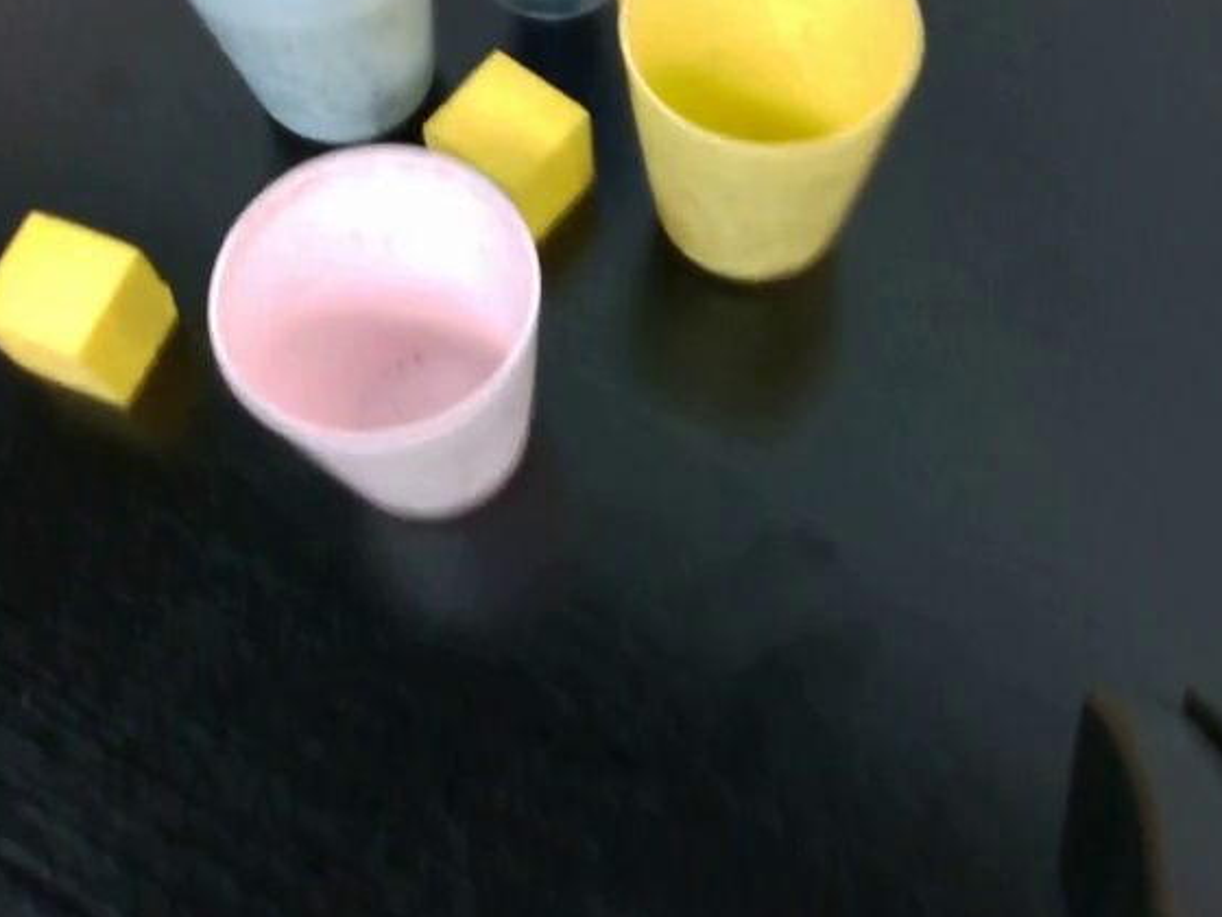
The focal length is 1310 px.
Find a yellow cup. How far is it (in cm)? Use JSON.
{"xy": [773, 42], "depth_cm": 43.5}
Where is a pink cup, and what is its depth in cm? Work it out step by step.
Pixel: (376, 280)
Endpoints: (358, 494), (387, 144)
Size in the image = √((387 - 358)² + (494 - 144)²) = 351 px
Actual size ≈ 9.9 cm
Depth = focal length · actual size / size in the image = 1310 · 9.9 / 351 = 36.9 cm
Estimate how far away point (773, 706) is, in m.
0.384
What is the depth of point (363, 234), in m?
0.356
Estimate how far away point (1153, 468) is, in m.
0.413
